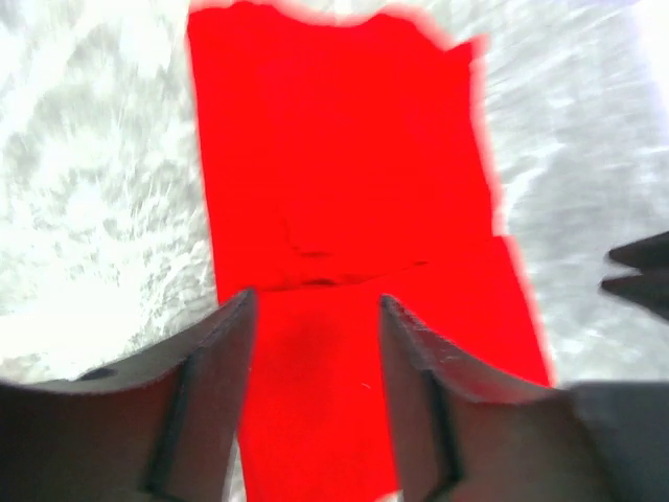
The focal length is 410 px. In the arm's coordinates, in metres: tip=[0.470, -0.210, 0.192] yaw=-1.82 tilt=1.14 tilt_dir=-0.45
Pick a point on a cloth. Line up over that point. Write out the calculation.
Cloth: at (347, 187)
Going straight down, the gripper lands at: (232, 322)
Offset right in the image ≈ 0.088 m
Offset up in the image ≈ 0.116 m
Image right, in the arm's axes = (cos(yaw), sin(yaw)) = (cos(-1.82), sin(-1.82)) = (-0.247, -0.969)
Image up, in the arm's axes = (-sin(yaw), cos(yaw)) = (0.969, -0.247)
Move = offset right · image right + offset up · image up = 0.088 · (-0.247, -0.969) + 0.116 · (0.969, -0.247) = (0.091, -0.114) m
Target = tip + move = (0.470, -0.210) + (0.091, -0.114) = (0.561, -0.324) m
Distance to move = √(0.091² + (-0.114)²) = 0.146 m
Lined up before the move (within 0.02 m)? 0.146 ≥ 0.02, so no
